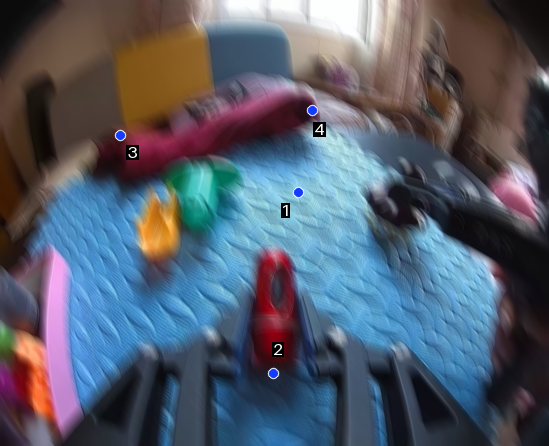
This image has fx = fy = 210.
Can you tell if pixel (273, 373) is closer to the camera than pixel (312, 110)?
yep
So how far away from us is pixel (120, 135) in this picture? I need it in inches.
approximately 14.0 in
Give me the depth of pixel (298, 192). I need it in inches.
approximately 8.3 in
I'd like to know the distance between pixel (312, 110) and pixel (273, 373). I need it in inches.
approximately 13.0 in
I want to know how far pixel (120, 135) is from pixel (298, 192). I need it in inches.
approximately 18.0 in
